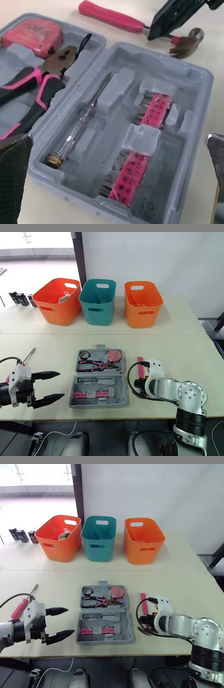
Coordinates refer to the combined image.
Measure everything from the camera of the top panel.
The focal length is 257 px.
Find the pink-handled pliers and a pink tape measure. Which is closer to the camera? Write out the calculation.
Pink-handled pliers: pixel (7, 93), depth ≈ 24.4 cm
Pink tape measure: pixel (32, 35), depth ≈ 30.0 cm
Comparison: 24.4 < 30.0
Answer: pink-handled pliers
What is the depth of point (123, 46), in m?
0.301
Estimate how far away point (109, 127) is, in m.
0.237
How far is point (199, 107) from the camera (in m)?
0.251
